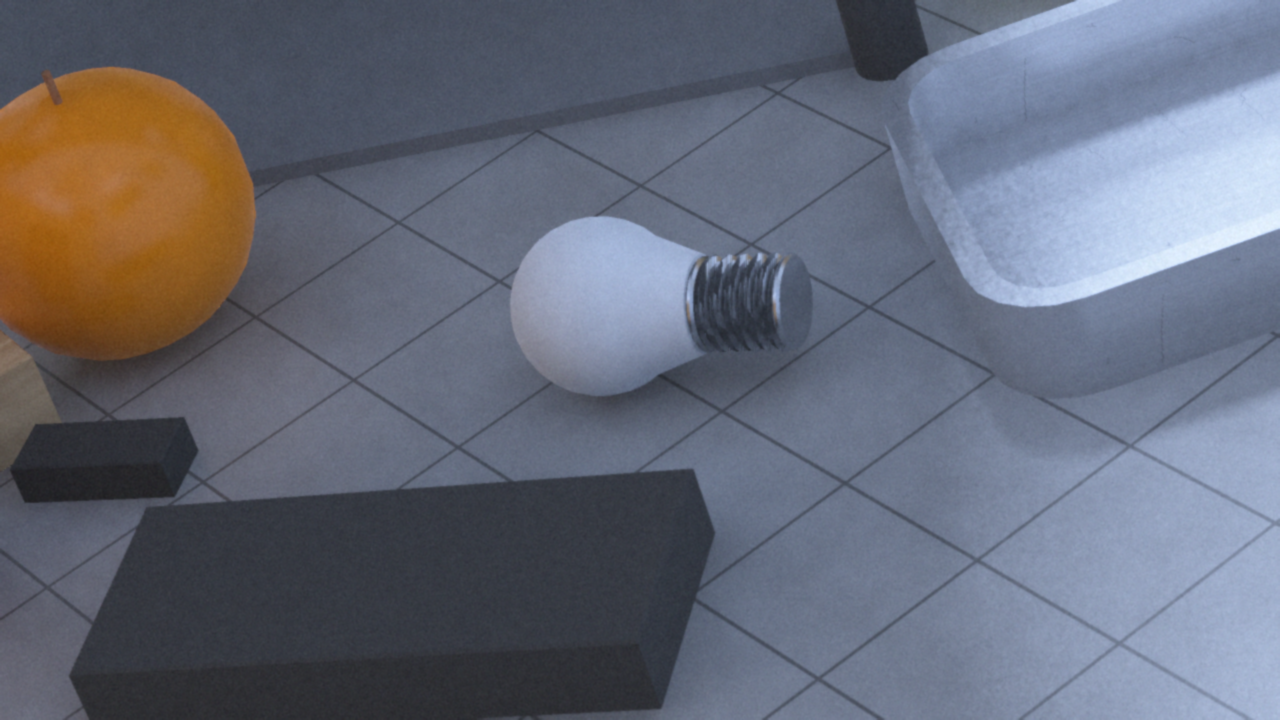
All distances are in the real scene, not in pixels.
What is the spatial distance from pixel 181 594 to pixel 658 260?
5.89 inches

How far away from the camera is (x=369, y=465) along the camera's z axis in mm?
1127

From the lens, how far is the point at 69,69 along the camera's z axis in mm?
1325

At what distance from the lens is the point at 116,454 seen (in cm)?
114.0

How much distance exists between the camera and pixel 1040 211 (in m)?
1.130

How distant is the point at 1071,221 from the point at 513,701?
21.2cm

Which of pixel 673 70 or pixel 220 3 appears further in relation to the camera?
pixel 220 3

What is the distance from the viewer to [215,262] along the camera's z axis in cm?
116.7

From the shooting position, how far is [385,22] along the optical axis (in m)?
1.296

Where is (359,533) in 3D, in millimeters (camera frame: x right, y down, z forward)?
(-70, 44, 1065)

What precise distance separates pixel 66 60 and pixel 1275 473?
1.538 ft

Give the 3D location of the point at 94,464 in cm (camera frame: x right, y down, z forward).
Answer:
(-14.6, 2.8, 113.9)

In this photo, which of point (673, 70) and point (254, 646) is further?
point (673, 70)

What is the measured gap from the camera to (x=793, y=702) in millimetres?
1005

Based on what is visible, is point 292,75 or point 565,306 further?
point 292,75

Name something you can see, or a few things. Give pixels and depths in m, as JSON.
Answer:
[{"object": "block", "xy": [104, 460], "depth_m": 1.139}]

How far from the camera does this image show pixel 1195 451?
1038mm

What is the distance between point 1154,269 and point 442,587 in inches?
7.58
